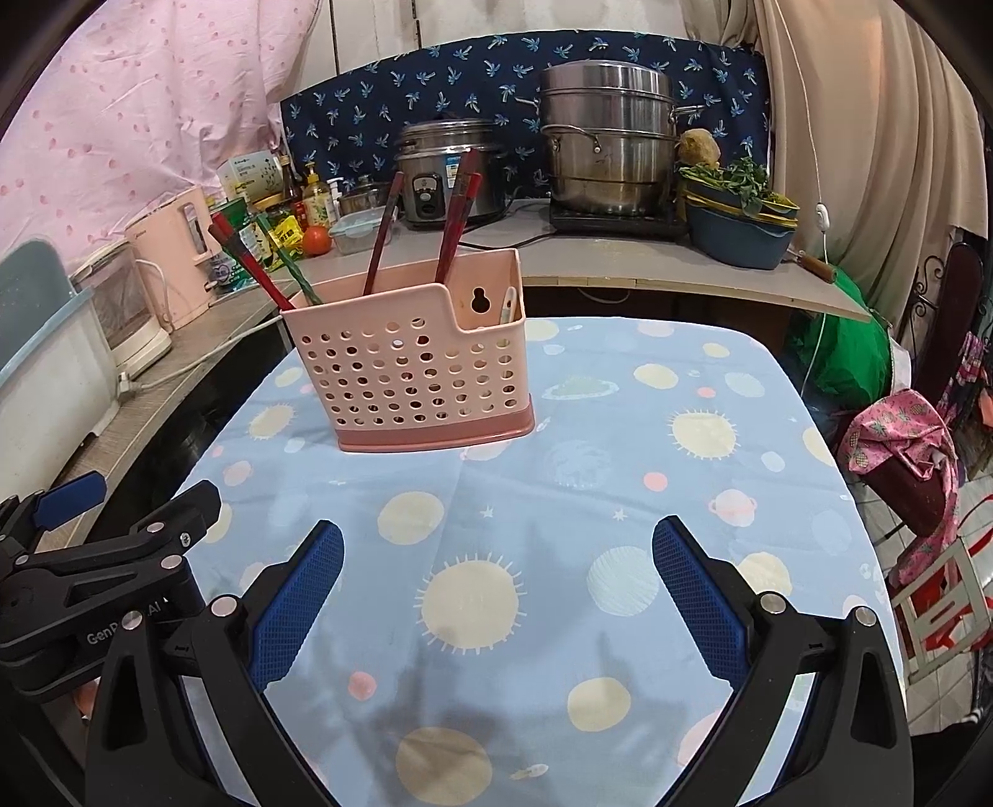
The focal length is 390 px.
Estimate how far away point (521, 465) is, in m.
0.307
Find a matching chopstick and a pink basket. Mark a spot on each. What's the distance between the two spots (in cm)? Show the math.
Matching chopstick: pixel (380, 242), depth ≈ 27.9 cm
Pink basket: pixel (415, 365), depth ≈ 28.3 cm
Offset in the image plane ≈ 10.8 cm
Depth offset = 28.3 − 27.9 = 0.4 cm
Total distance = √(offset in the image plane² + depth offset²) = √(10.8² + 0.4²) = 10.8 cm
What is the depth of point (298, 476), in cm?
32.2
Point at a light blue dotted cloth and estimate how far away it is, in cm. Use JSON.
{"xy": [519, 547], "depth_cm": 25.1}
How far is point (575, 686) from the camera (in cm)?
17.5
